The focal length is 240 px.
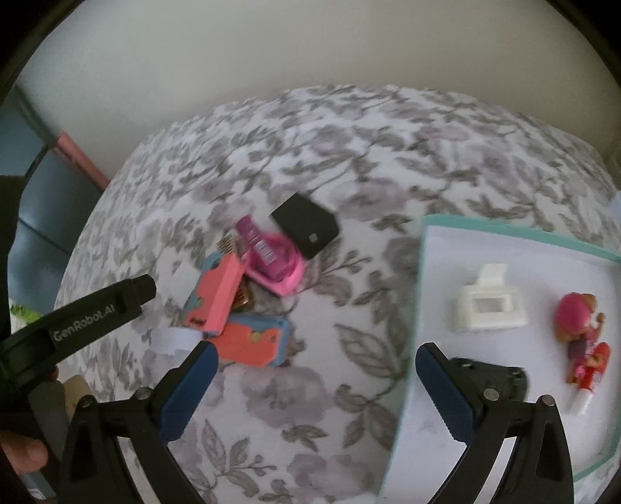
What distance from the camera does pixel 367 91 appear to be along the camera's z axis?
31.9 centimetres

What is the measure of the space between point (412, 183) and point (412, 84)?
28.7 cm

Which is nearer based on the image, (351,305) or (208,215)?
(351,305)

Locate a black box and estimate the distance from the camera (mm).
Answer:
(306, 230), 196 mm

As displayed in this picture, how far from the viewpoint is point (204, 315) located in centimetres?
17.6

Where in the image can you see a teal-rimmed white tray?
[421, 279]

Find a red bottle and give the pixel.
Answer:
(592,374)

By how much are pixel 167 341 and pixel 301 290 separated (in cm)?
12.8

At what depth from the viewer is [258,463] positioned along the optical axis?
15.3cm

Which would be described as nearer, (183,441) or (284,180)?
(183,441)

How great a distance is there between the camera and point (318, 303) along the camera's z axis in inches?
7.84

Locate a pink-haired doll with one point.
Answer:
[578, 315]

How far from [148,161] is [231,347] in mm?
569

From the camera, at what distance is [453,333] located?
0.517 feet

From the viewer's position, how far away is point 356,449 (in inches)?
5.66

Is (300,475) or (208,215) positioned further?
(208,215)

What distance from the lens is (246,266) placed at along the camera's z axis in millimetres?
211

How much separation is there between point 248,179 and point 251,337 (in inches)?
8.06

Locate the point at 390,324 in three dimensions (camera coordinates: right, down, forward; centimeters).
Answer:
(5.9, 4.0, 17.7)

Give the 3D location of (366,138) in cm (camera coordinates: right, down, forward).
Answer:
(6.5, -16.7, 25.9)

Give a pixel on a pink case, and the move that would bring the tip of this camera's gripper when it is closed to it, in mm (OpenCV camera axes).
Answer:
(274,258), offset (-35, -49, 66)

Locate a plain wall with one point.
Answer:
(272, 50)

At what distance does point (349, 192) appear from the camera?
0.775 feet
